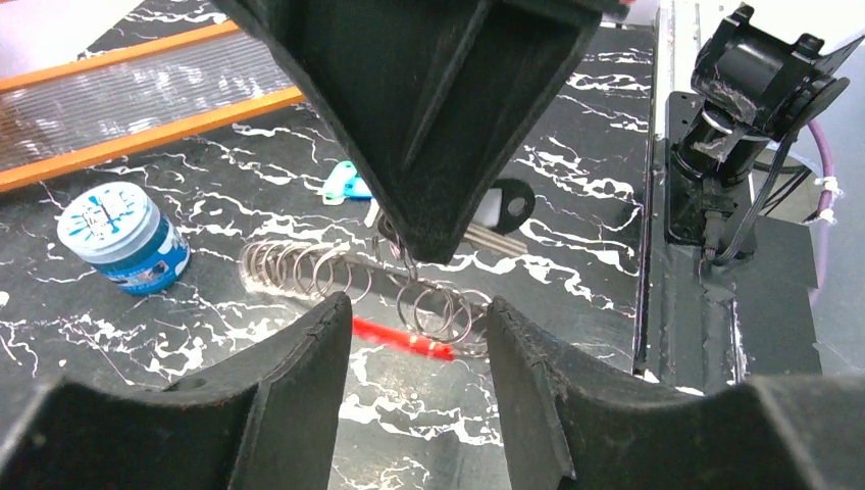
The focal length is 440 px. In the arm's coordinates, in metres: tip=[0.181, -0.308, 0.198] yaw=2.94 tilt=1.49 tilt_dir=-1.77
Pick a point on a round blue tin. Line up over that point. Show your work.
Round blue tin: at (120, 237)
Going straight down, the gripper lands at: (417, 301)
Offset right in the image ≈ -0.217 m
Offset up in the image ≈ 0.115 m
Image right, in the arm's axes = (cos(yaw), sin(yaw)) = (cos(2.94), sin(2.94)) = (-0.980, 0.200)
Image up, in the arm's axes = (-sin(yaw), cos(yaw)) = (-0.200, -0.980)
Move = offset right * image right + offset up * image up = -0.217 * (-0.980, 0.200) + 0.115 * (-0.200, -0.980) = (0.190, -0.156) m
Target = tip + move = (0.181, -0.308) + (0.190, -0.156) = (0.371, -0.464) m
Distance to move = sqrt(0.190^2 + (-0.156)^2) = 0.246 m
Already lined up (within 0.02 m)? 0.246 >= 0.02, so no
